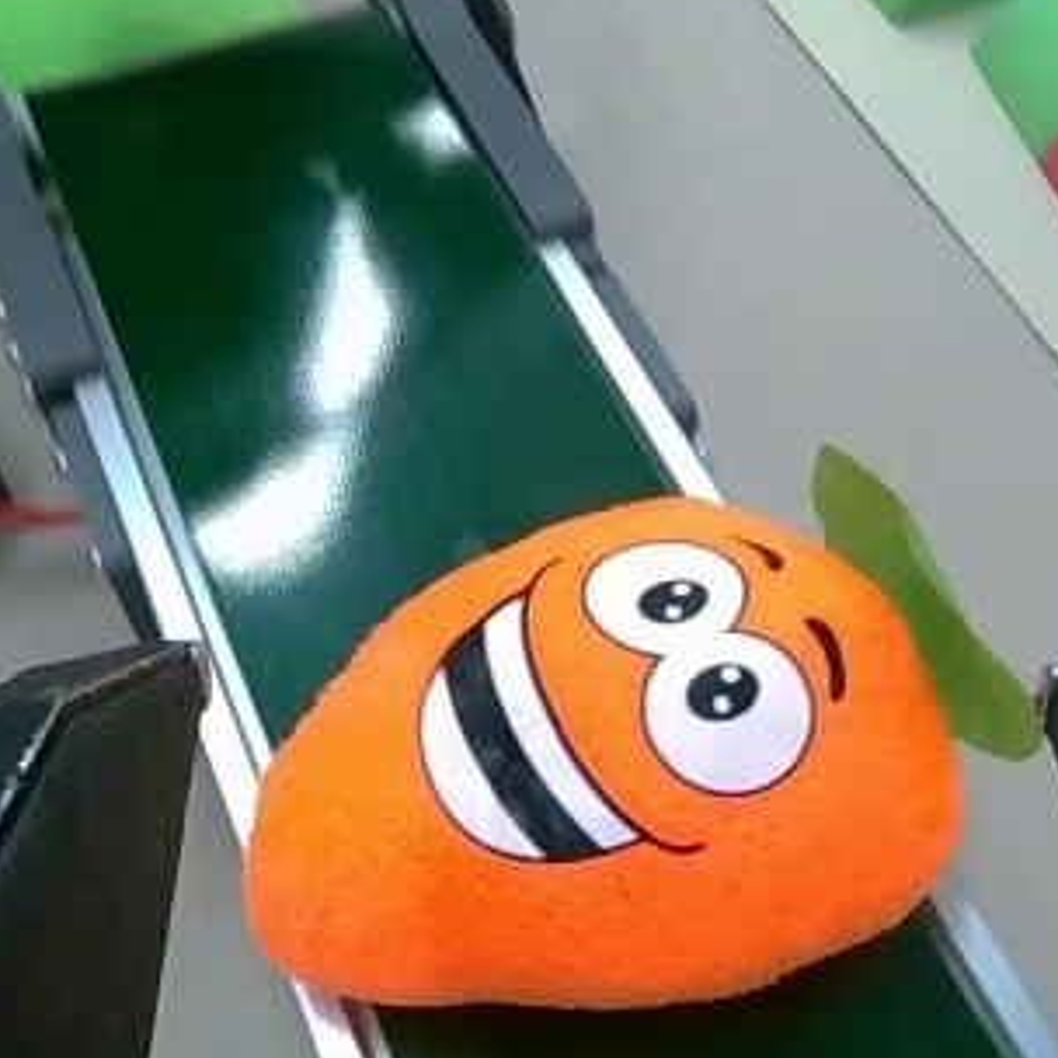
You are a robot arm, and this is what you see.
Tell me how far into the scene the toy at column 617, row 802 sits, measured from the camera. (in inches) Close to 6.7 in.
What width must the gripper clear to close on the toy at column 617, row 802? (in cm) 9.2 cm wide.
